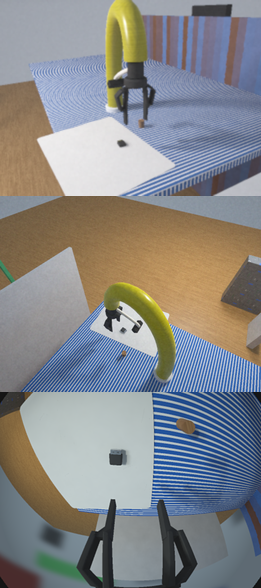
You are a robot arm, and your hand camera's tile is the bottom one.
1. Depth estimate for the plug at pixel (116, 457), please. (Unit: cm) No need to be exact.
18cm
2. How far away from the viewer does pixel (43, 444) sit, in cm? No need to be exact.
15cm
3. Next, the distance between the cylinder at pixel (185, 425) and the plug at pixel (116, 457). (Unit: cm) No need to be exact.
13cm
